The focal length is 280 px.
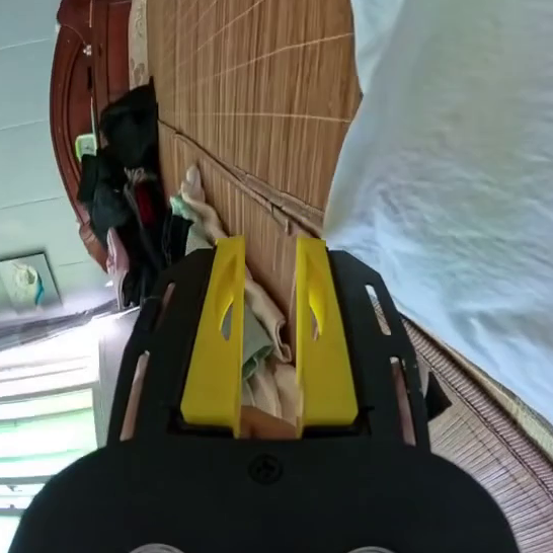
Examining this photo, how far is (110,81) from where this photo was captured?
1.236m

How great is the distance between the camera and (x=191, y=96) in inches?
20.31

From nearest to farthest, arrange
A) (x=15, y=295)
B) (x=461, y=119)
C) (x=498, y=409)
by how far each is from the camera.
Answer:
(x=461, y=119)
(x=498, y=409)
(x=15, y=295)

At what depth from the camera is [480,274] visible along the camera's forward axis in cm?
10.4

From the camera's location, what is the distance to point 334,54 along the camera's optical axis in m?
0.163

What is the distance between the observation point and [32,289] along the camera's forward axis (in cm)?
191.8

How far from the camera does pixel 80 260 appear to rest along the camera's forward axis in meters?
2.045

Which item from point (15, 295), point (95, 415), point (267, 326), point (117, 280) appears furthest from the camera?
point (15, 295)

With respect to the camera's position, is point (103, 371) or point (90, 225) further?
point (103, 371)

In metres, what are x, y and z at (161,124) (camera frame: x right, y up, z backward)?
(-0.443, 0.580, -0.945)

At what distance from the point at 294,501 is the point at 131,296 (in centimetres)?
123.6

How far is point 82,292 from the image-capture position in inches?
86.82

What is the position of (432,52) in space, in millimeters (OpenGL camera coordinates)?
(73, 99, -93)

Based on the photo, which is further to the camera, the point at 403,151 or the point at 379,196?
the point at 379,196

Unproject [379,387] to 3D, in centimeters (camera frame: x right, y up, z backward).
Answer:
(2.7, -2.9, -7.0)

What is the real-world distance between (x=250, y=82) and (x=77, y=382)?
239.8 centimetres

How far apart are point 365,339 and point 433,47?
0.129 m

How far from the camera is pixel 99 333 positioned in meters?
2.134

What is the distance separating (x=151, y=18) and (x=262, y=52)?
1270 mm

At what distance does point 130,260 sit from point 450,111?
1.173m

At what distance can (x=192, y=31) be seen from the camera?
1.420ft

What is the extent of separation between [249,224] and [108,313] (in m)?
2.284

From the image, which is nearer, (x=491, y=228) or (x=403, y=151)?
(x=491, y=228)
